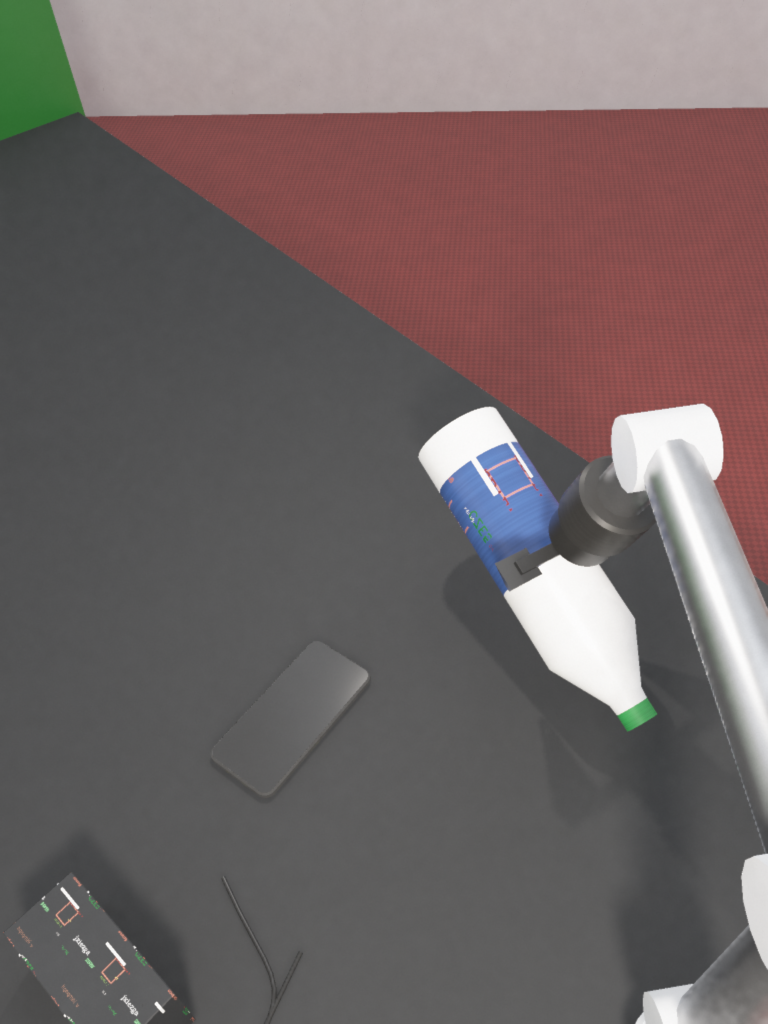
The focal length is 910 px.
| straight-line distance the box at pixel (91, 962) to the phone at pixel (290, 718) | 265mm |
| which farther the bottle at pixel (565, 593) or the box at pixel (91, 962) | The bottle |
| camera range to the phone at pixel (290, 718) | 855mm |
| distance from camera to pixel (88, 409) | 1189mm |
